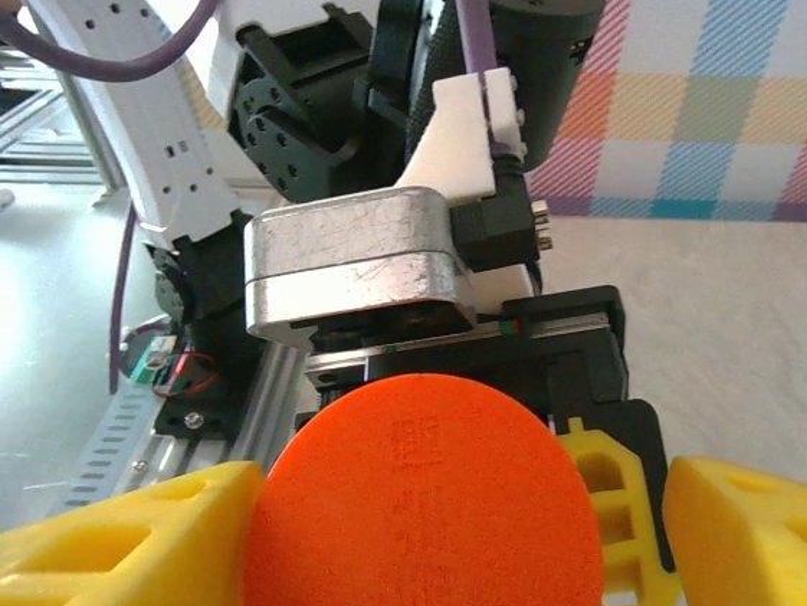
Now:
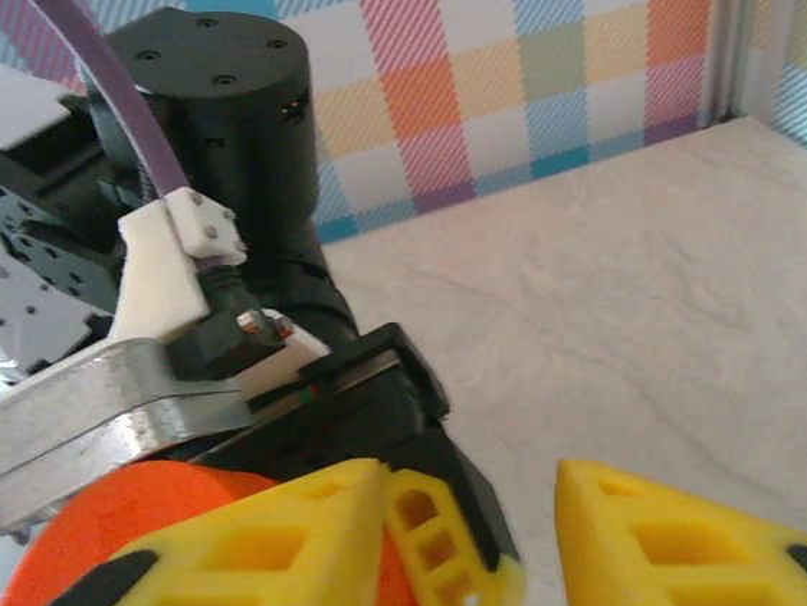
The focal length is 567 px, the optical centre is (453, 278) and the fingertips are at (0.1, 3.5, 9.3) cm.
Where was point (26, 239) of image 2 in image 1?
[263, 123]
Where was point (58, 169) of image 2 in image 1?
[310, 67]
